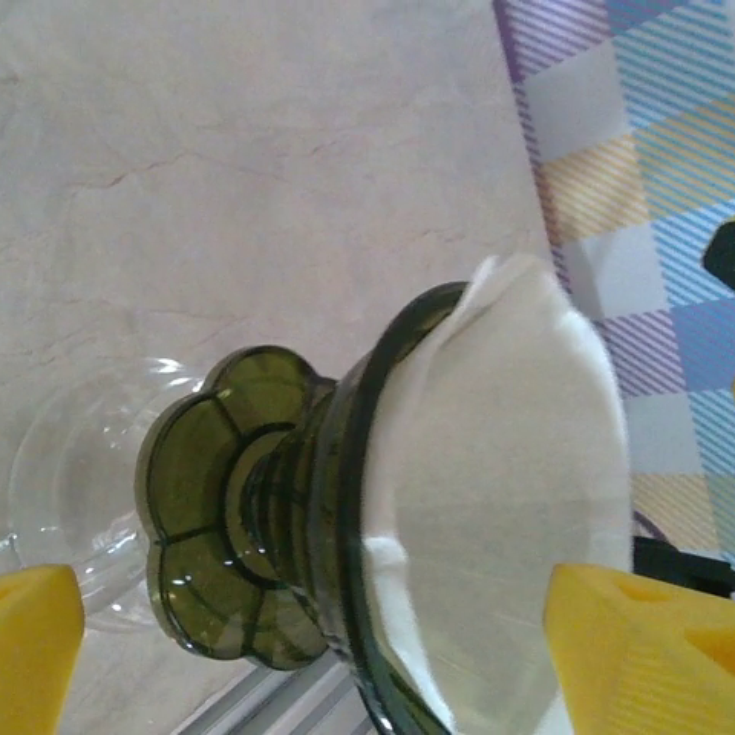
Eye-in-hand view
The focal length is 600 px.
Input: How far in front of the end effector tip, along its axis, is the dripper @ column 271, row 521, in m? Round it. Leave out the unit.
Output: 0.05
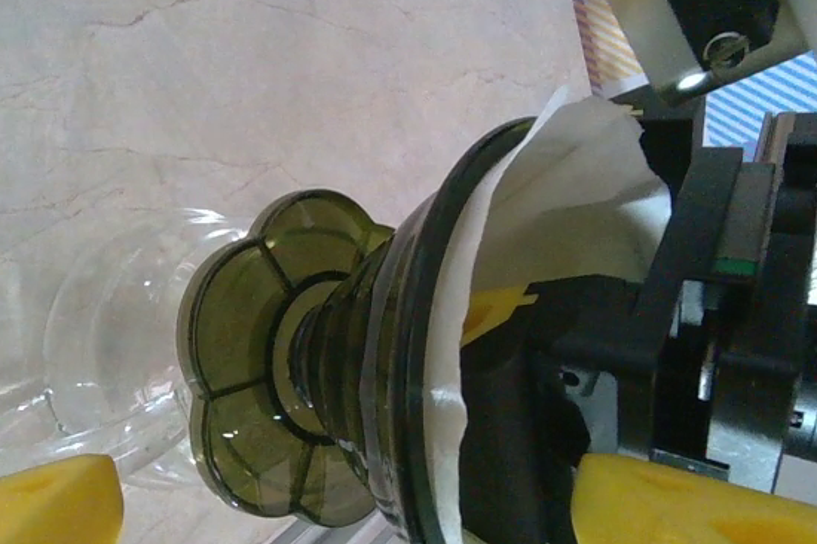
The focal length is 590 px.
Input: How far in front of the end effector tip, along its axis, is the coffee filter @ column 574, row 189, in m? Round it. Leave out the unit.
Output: 0.05
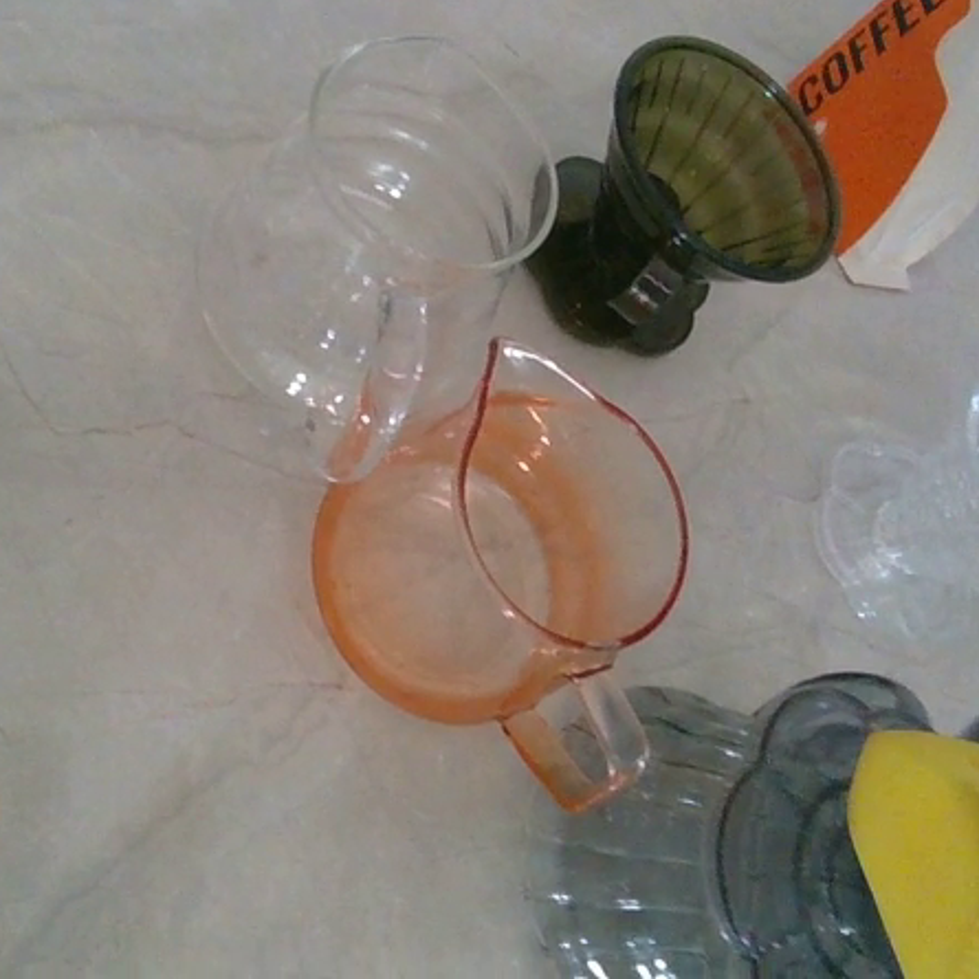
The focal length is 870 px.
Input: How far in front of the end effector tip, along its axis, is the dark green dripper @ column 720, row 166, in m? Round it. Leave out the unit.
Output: 0.31
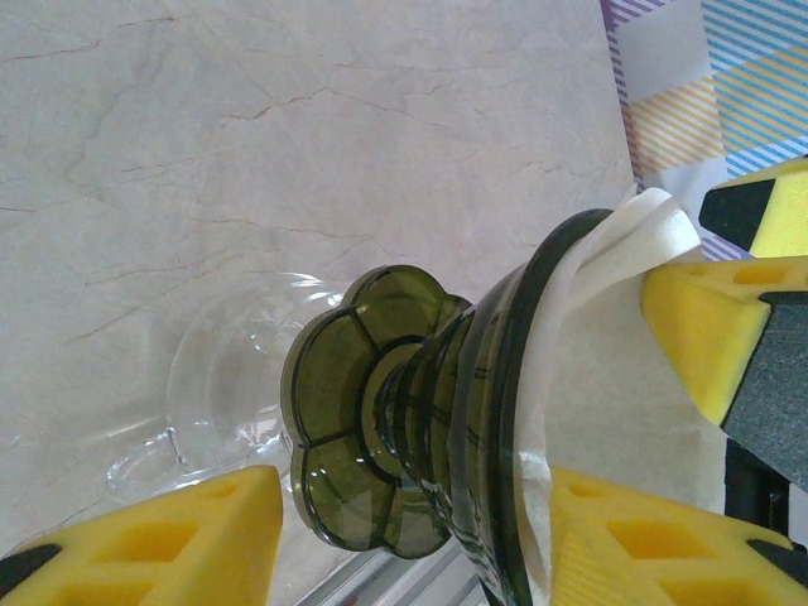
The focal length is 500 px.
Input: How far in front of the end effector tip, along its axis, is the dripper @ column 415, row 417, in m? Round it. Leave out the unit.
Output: 0.03
